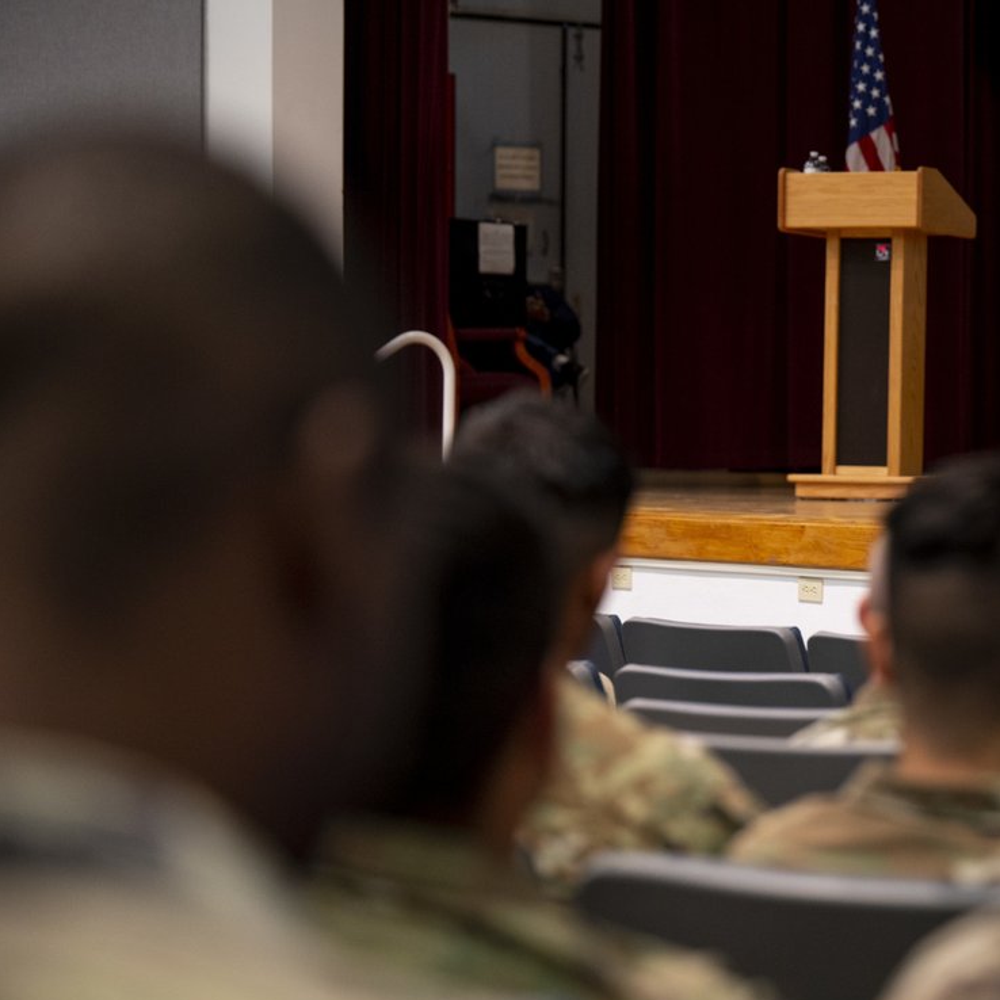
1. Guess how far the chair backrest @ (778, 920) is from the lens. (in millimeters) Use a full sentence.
From the lens, the chair backrest @ (778, 920) is about 3395 millimeters away.
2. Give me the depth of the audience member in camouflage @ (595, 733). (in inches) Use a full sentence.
In this image, the depth of the audience member in camouflage @ (595, 733) is roughly 154.1 inches.
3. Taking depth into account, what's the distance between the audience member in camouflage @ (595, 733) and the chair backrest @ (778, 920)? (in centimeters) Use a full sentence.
The vector from the audience member in camouflage @ (595, 733) to the chair backrest @ (778, 920) has a length of 60.1 centimeters.
